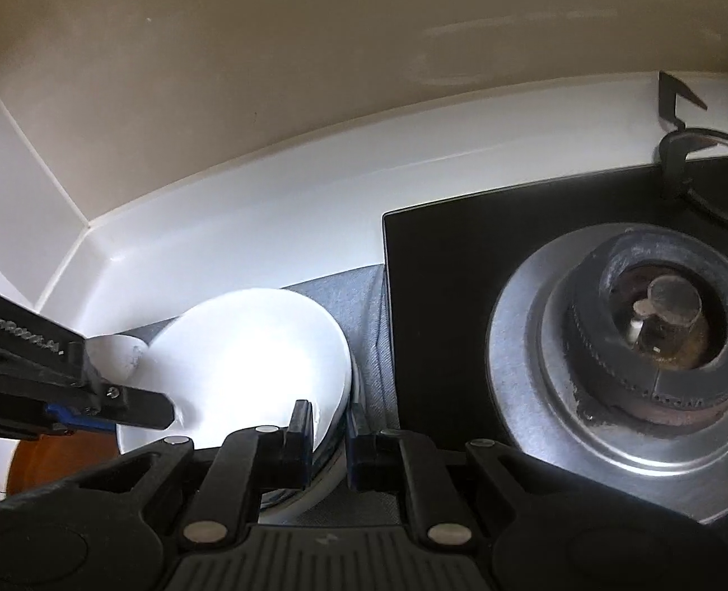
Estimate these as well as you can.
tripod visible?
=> no
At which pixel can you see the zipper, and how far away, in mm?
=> not found
